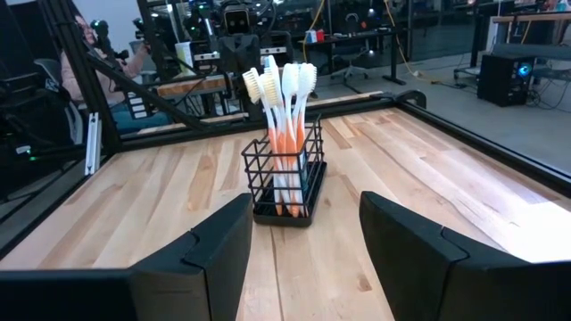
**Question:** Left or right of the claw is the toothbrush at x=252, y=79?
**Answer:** left

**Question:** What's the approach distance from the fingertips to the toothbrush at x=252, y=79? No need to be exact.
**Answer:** ~21 cm

